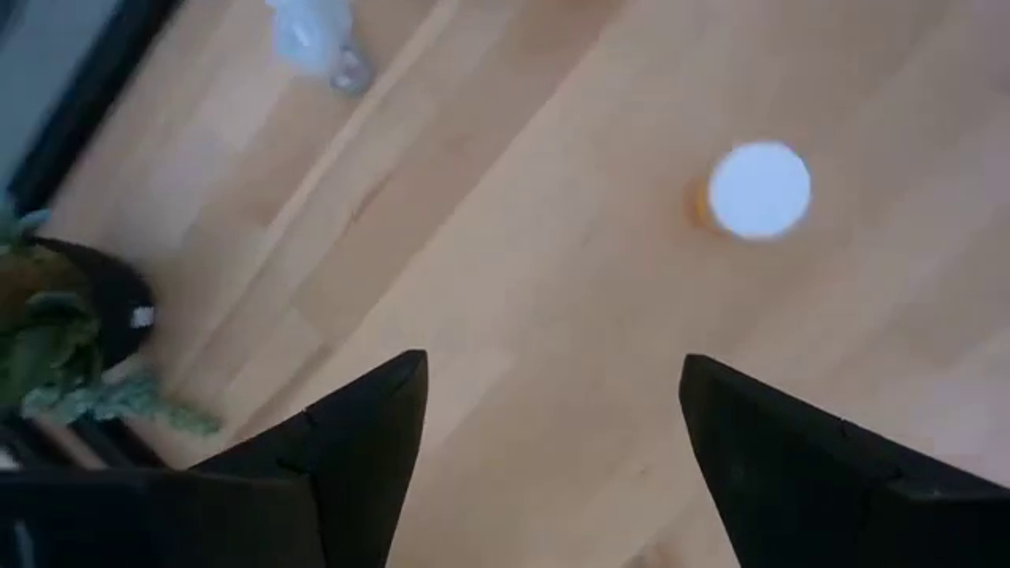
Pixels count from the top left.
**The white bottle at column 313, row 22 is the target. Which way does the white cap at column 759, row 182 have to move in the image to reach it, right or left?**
left

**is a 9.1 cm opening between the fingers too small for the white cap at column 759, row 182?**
no

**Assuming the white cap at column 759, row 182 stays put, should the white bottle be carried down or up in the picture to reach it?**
down

